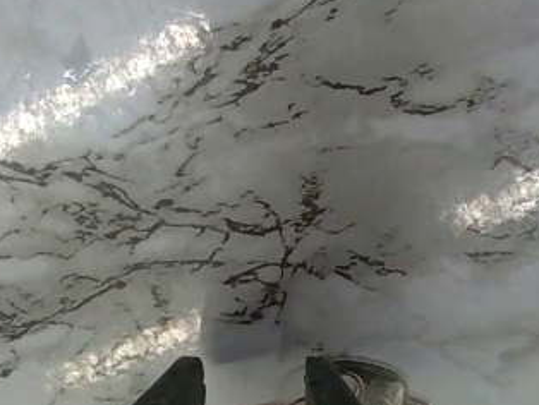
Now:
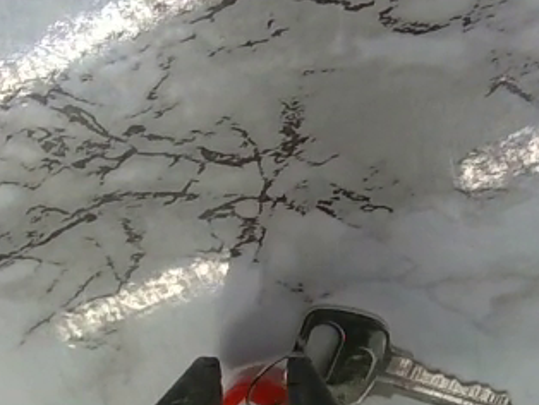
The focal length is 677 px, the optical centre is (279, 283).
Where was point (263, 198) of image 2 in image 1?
[284, 264]
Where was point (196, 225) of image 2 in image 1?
[221, 290]
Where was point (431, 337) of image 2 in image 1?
[445, 391]
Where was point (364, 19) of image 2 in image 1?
[377, 102]
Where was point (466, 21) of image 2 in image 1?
[470, 103]
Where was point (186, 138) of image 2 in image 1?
[212, 210]
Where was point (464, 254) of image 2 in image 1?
[474, 313]
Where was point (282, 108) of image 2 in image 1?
[302, 183]
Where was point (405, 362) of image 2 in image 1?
out of view
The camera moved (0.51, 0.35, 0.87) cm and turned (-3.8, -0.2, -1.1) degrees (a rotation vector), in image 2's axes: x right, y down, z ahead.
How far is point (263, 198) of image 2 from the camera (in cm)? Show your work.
In image 1: (284, 264)
Lens distortion: small
Corrected for the turn = (284, 264) rotated by (3.8, 0.2, 1.1) degrees = (287, 219)
Disparity in x = 287 - 263 = 24 px
Pixels from centre = 287 - 279 = 8 px
Depth = (focal length * move right - pixels from centre * move ahead) / disparity = (677 * 0.51 - 8 * 0.87) / 24 = (345.27 - 6.96) / 24 = 338.31 / 24 = 14.1 cm
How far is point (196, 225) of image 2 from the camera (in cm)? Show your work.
In image 1: (221, 290)
Lens distortion: small
Corrected for the turn = (221, 290) rotated by (3.8, 0.2, 1.1) degrees = (224, 244)
Disparity in x = 224 - 196 = 28 px
Pixels from centre = 224 - 279 = -55 px
Depth = (focal length * move right - pixels from centre * move ahead) / disparity = (677 * 0.51 - (-55) * 0.87) / 28 = (345.27 - (-47.85)) / 28 = 393.12 / 28 = 14.0 cm
